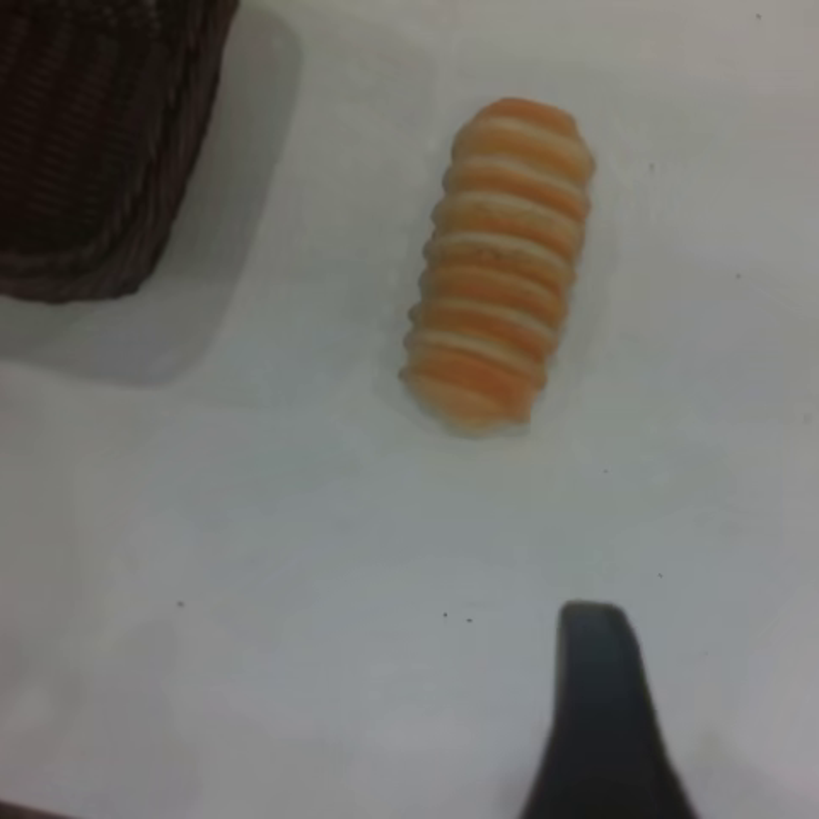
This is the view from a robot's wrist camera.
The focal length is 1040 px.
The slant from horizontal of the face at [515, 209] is 7 degrees.
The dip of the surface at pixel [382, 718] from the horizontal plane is 0 degrees.
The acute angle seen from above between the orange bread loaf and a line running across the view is 75 degrees.
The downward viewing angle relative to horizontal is 71 degrees.
